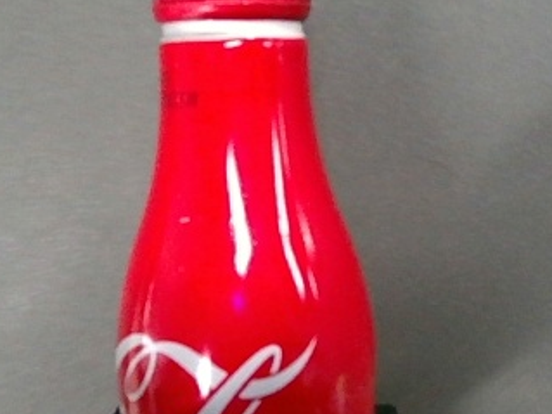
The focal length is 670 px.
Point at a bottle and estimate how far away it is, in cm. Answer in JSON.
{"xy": [244, 350], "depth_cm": 10.2}
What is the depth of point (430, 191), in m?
0.17
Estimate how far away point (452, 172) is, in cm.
17.1
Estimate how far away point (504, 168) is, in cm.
17.0
